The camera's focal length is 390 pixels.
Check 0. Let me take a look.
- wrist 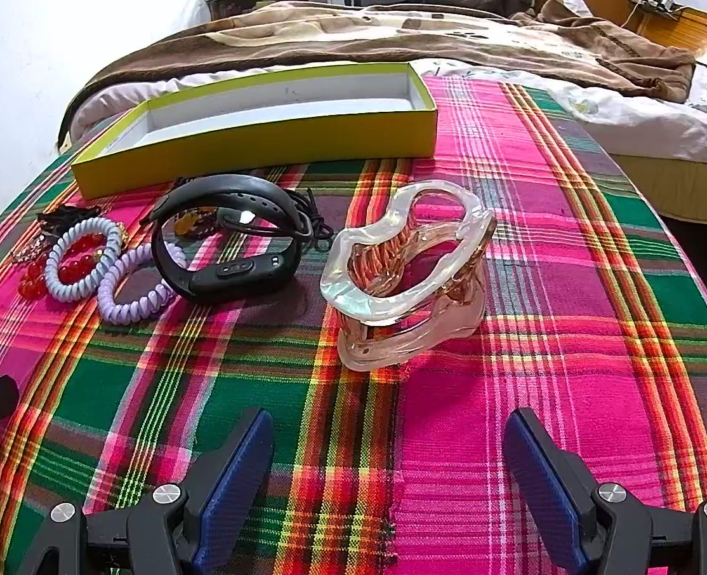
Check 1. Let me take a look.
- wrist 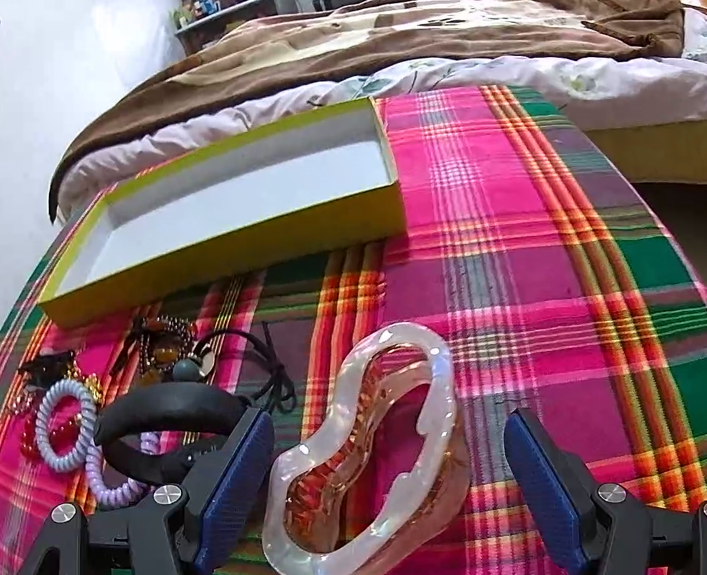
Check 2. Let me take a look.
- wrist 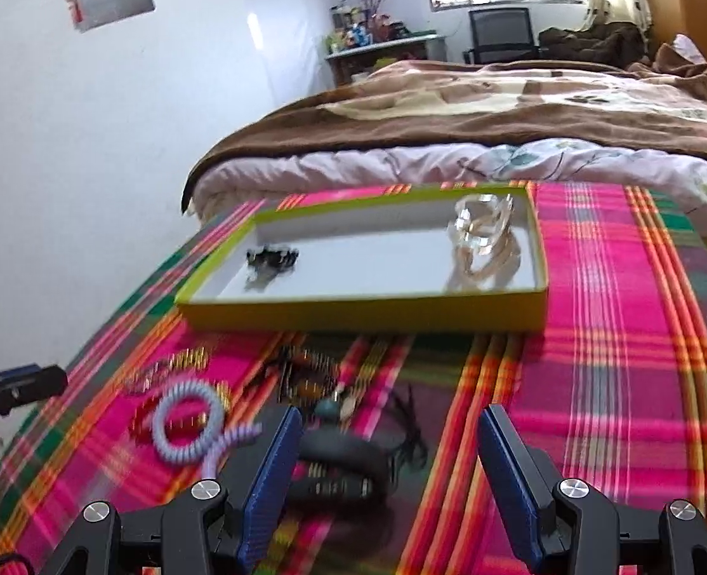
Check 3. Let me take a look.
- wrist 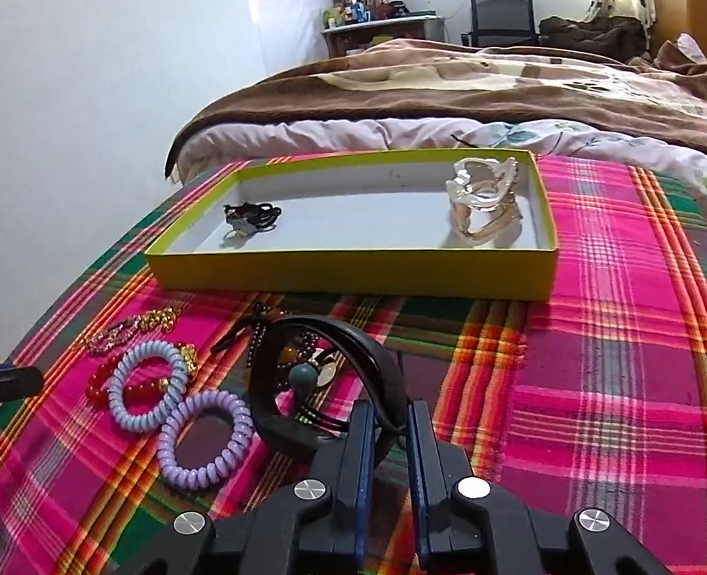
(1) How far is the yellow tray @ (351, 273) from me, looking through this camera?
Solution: 219mm
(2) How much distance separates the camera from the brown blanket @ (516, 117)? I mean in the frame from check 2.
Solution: 780mm
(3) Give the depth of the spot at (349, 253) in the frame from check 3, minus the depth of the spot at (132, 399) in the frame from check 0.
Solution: 77mm
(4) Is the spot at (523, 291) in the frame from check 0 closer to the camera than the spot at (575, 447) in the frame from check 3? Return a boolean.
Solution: false
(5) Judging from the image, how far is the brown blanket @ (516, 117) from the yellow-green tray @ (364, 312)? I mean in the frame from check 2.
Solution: 765mm
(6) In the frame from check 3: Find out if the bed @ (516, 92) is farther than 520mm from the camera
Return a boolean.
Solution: true
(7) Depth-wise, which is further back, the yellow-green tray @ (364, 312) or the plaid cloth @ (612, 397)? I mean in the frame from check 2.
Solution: the yellow-green tray
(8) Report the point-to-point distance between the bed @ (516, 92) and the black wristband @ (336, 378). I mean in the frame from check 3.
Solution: 855mm
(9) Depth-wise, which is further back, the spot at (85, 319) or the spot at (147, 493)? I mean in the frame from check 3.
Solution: the spot at (85, 319)
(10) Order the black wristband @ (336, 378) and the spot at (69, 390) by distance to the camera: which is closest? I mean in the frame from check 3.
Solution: the black wristband @ (336, 378)
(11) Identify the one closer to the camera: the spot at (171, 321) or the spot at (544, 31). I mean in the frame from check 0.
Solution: the spot at (171, 321)
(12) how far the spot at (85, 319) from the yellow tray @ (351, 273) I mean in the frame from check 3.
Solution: 245mm
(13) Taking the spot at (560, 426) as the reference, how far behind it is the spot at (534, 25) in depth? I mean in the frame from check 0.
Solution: 1324mm
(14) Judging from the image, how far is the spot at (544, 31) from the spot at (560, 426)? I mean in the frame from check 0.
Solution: 1834mm
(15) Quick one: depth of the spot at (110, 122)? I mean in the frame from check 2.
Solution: 1213mm
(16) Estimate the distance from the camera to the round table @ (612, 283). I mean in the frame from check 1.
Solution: 159mm
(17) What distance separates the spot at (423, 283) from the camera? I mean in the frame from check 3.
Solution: 210mm
